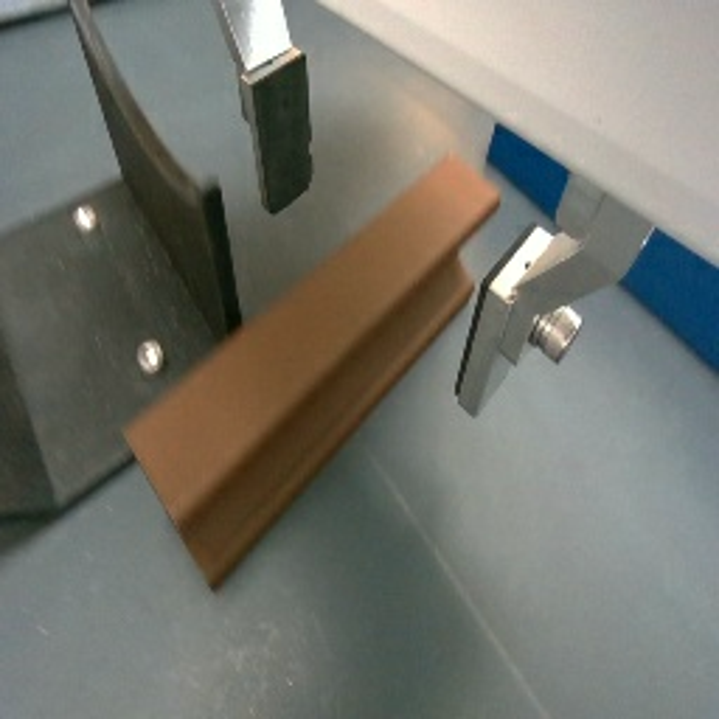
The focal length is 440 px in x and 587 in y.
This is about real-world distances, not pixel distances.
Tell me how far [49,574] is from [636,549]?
210 millimetres

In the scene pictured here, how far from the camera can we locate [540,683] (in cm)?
14.1

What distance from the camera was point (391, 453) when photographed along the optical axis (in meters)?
0.17

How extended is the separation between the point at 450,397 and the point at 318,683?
98 mm

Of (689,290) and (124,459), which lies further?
(689,290)

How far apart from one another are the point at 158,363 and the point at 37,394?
0.153 ft

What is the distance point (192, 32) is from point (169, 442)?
28.5 cm

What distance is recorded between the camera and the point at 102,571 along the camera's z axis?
0.15 meters

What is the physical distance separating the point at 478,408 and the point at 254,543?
0.08m

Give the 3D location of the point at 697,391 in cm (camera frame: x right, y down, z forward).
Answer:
(15.8, 1.1, 19.8)

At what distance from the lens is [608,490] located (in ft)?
0.57

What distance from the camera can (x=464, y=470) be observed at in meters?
0.17

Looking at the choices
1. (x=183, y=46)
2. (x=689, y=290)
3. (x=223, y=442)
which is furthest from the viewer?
(x=183, y=46)

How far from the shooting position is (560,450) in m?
0.18

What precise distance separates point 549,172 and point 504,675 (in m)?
0.19

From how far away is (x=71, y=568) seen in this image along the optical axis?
0.486ft

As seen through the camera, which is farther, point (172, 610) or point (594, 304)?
point (594, 304)

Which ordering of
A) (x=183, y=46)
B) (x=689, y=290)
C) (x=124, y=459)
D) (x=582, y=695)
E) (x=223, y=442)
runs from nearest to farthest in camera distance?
1. (x=223, y=442)
2. (x=582, y=695)
3. (x=124, y=459)
4. (x=689, y=290)
5. (x=183, y=46)

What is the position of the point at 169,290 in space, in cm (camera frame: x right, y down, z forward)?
(-8.1, -2.3, 19.6)

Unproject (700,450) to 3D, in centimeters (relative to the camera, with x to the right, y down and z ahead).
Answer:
(14.8, 2.9, 18.4)

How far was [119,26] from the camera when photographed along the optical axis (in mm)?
314

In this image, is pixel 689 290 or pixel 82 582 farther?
pixel 689 290

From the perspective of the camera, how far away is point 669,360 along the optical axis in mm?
205
